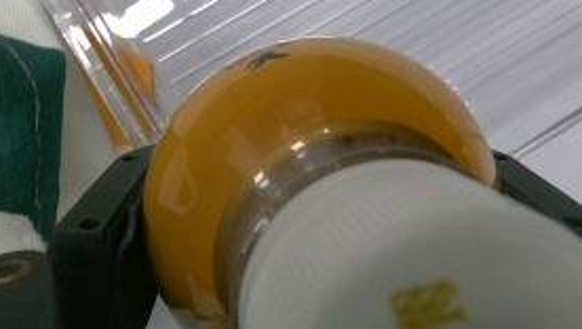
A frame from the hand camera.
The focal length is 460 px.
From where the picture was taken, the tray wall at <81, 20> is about 17.6 centimeters away.
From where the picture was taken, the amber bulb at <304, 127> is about 7.3 centimeters away.
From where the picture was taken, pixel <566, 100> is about 22.4 centimeters away.
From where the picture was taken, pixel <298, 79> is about 7.6 centimeters away.
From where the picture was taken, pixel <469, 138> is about 8.5 centimeters away.
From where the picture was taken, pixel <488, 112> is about 21.7 centimeters away.
